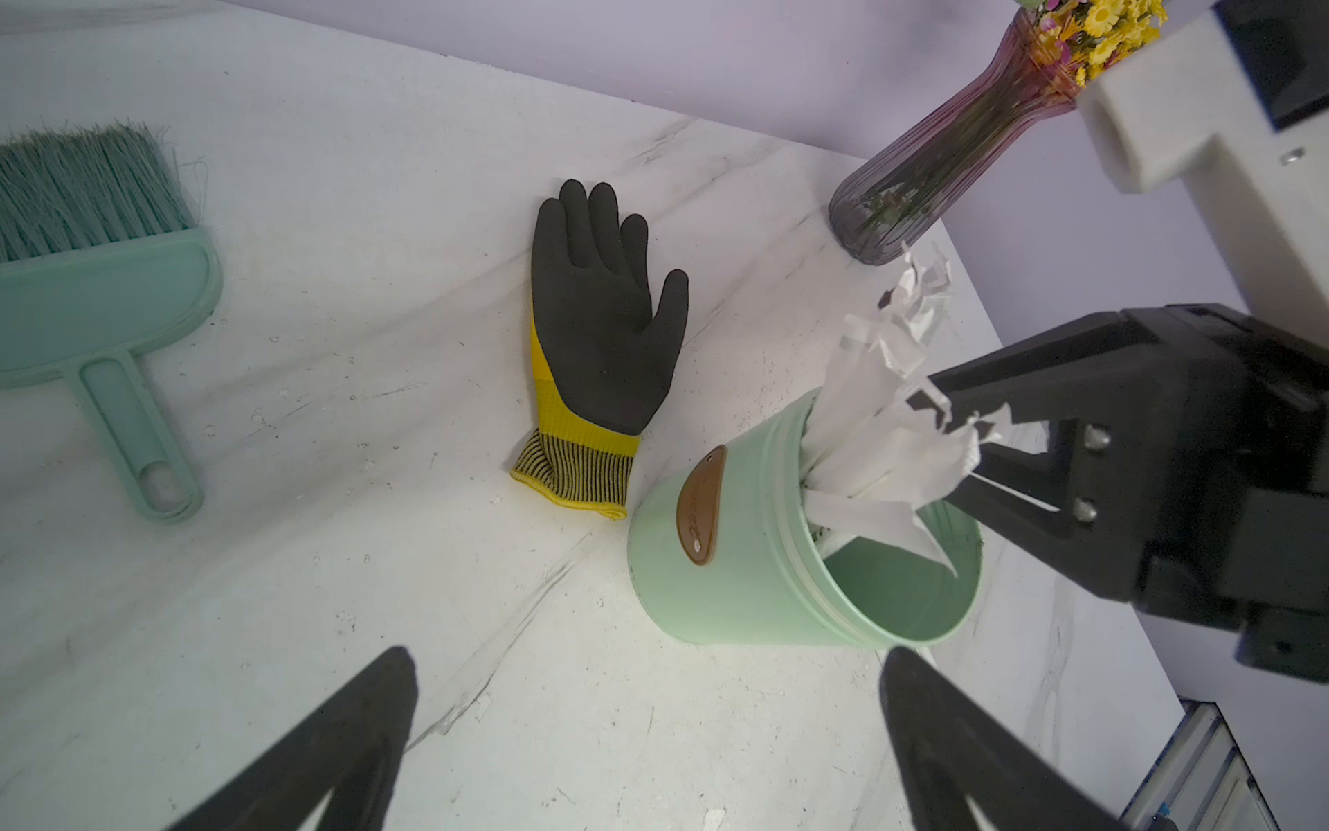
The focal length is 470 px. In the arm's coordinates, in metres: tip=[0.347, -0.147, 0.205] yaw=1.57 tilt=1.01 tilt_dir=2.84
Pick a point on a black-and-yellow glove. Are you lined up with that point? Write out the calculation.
Black-and-yellow glove: at (602, 350)
Where the gripper would land, going straight down: (502, 667)
Gap right in the picture ≈ 0.037 m
Gap up in the picture ≈ 0.181 m
Picture right, in the arm's axes = (cos(yaw), sin(yaw)) = (cos(1.57), sin(1.57)) = (0.001, 1.000)
Picture up, in the arm's axes = (-sin(yaw), cos(yaw)) = (-1.000, 0.001)
Move = gap right × picture right + gap up × picture up = 0.037 × (0.001, 1.000) + 0.181 × (-1.000, 0.001) = (-0.181, 0.037) m
New position = tip + move = (0.347, -0.147) + (-0.181, 0.037) = (0.166, -0.110) m
Distance to move = √((-0.181)² + 0.037²) = 0.185 m
Lined up (within 0.02 m)? 0.185 ≥ 0.02, so no
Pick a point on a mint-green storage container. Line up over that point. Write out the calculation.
Mint-green storage container: at (758, 575)
Where the gripper would land, going straight down: (502, 667)
Gap right in the picture ≈ 0.076 m
Gap up in the picture ≈ 0.031 m
Picture right, in the arm's axes = (cos(yaw), sin(yaw)) = (cos(1.57), sin(1.57)) = (0.001, 1.000)
Picture up, in the arm's axes = (-sin(yaw), cos(yaw)) = (-1.000, 0.001)
Move = gap right × picture right + gap up × picture up = 0.076 × (0.001, 1.000) + 0.031 × (-1.000, 0.001) = (-0.031, 0.076) m
New position = tip + move = (0.347, -0.147) + (-0.031, 0.076) = (0.316, -0.071) m
Distance to move = √((-0.031)² + 0.076²) = 0.082 m
Lined up to begin with (within 0.02 m)? 0.082 ≥ 0.02, so no
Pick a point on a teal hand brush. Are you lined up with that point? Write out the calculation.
Teal hand brush: at (108, 261)
Where the gripper would land, going straight down: (502, 667)
Gap right in the picture ≈ -0.211 m
Gap up in the picture ≈ 0.163 m
Picture right, in the arm's axes = (cos(yaw), sin(yaw)) = (cos(1.57), sin(1.57)) = (0.001, 1.000)
Picture up, in the arm's axes = (-sin(yaw), cos(yaw)) = (-1.000, 0.001)
Move = gap right × picture right + gap up × picture up = -0.211 × (0.001, 1.000) + 0.163 × (-1.000, 0.001) = (-0.163, -0.211) m
New position = tip + move = (0.347, -0.147) + (-0.163, -0.211) = (0.184, -0.358) m
Distance to move = √((-0.163)² + (-0.211)²) = 0.267 m
Lined up (within 0.02 m)? 0.267 ≥ 0.02, so no
